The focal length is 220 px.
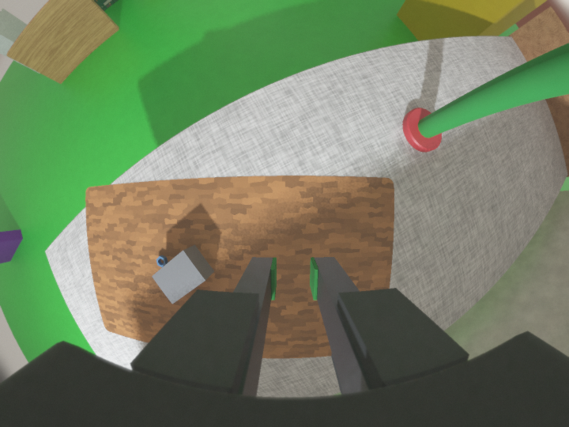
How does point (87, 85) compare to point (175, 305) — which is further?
point (87, 85)

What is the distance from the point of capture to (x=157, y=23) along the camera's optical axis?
1033 millimetres

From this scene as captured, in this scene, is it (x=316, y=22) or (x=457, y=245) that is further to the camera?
(x=316, y=22)

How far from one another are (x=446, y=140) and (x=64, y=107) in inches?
94.45

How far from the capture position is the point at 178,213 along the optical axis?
37.3cm

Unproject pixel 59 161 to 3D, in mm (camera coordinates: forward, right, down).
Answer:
(1066, -1753, -404)

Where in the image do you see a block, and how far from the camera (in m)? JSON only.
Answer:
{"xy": [182, 273], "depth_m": 0.326}

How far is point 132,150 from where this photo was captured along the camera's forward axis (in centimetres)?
107.7

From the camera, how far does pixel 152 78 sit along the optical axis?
105.8 centimetres

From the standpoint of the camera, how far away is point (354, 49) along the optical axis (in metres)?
1.06

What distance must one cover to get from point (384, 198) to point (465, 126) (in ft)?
0.97

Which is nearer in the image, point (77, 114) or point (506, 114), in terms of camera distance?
point (506, 114)

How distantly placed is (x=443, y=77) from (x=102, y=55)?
218.1 centimetres

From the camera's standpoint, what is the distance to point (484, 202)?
1.246 feet

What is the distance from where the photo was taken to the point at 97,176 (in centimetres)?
107.9

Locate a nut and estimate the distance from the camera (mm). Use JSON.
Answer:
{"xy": [160, 262], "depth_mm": 372}

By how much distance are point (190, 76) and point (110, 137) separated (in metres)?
0.65

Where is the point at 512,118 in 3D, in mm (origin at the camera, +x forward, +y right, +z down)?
(371, 689, -288)

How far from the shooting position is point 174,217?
0.37 metres
